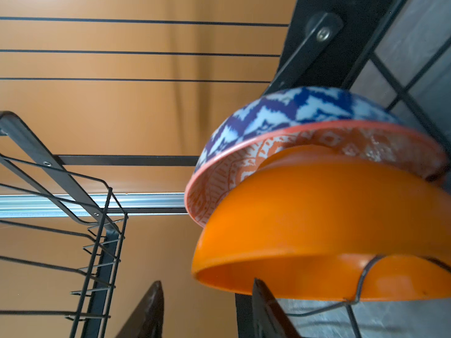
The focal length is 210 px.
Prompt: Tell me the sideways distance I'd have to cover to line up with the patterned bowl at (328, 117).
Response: 43 millimetres to the right.

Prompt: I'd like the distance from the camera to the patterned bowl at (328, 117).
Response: 72 millimetres.

